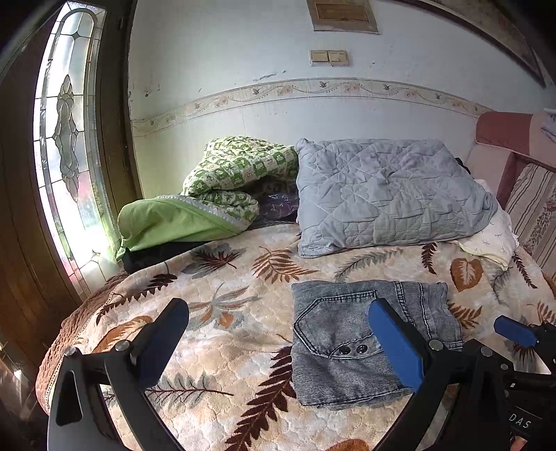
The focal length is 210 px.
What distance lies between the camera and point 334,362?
0.226 m

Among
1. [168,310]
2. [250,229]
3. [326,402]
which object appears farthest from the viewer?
[250,229]

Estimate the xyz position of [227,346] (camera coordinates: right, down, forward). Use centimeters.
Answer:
(-7.3, 15.7, 27.6)

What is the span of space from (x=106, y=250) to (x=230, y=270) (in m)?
0.732

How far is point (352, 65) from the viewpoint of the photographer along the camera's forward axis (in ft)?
2.239

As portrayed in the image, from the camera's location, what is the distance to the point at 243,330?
0.315 m

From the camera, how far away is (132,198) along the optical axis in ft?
3.047

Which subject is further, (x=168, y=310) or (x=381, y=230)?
(x=381, y=230)

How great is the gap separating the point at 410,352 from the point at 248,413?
22.4 centimetres

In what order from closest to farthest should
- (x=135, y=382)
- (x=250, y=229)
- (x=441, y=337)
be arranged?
(x=135, y=382) → (x=441, y=337) → (x=250, y=229)

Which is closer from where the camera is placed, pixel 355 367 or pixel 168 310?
pixel 168 310

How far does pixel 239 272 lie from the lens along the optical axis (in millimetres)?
494

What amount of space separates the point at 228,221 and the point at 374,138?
747 millimetres

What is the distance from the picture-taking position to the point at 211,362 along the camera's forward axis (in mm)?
255

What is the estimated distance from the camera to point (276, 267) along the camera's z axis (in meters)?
0.490

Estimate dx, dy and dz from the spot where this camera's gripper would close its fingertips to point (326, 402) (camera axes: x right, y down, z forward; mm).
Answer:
(52, 138, 42)

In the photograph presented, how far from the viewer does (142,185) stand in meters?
1.046

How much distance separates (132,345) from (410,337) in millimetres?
115

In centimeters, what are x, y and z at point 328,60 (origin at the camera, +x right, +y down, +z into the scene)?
(23.2, -80.6, 69.2)

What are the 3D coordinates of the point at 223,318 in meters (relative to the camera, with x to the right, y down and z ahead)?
(-0.097, 0.143, 0.356)

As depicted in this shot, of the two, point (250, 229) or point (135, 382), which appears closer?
point (135, 382)

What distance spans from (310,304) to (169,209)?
441 millimetres

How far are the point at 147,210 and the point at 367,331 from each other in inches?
22.61

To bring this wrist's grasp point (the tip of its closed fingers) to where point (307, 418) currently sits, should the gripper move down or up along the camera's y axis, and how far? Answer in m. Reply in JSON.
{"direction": "down", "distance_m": 0.174}

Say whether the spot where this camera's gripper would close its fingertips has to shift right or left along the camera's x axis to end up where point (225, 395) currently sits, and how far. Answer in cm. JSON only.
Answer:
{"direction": "left", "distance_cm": 6.6}

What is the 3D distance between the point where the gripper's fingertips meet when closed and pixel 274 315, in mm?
247

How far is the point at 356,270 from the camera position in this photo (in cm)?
46.2
